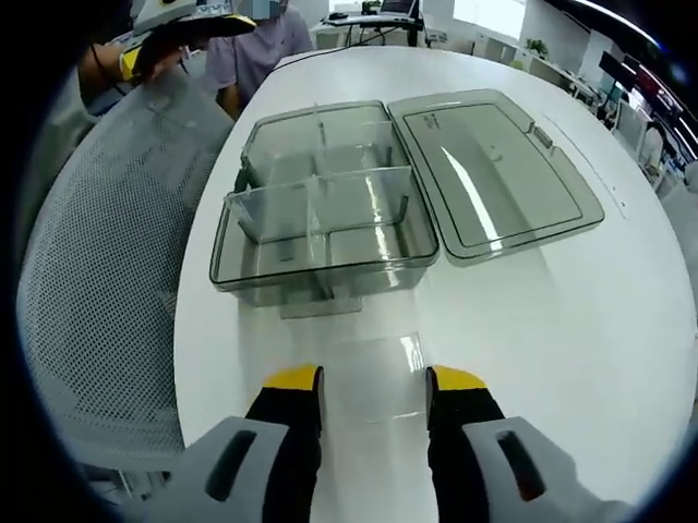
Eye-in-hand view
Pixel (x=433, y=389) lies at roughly 8cm from the camera.
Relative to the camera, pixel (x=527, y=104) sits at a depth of 31cm.
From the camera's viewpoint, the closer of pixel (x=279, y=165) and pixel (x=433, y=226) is pixel (x=433, y=226).
